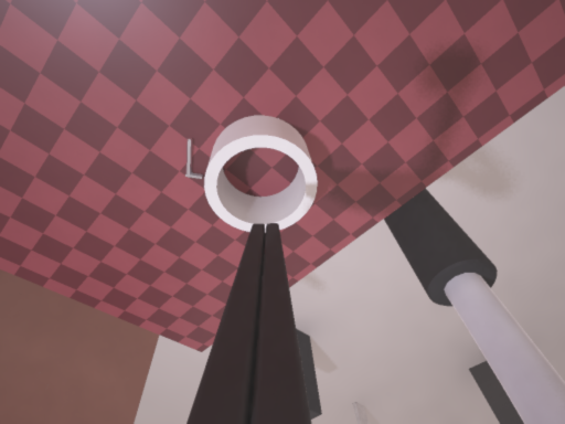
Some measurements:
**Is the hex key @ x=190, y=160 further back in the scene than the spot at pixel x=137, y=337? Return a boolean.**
False

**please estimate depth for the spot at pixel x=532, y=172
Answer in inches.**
Roughly 57.0 inches

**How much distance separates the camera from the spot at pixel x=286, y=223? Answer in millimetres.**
Roughly 283 millimetres

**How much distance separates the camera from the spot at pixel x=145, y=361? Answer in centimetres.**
Roughly 61.5 centimetres

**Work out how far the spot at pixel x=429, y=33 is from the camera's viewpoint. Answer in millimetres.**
Roughly 244 millimetres

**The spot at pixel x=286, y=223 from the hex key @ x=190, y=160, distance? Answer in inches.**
Roughly 4.3 inches

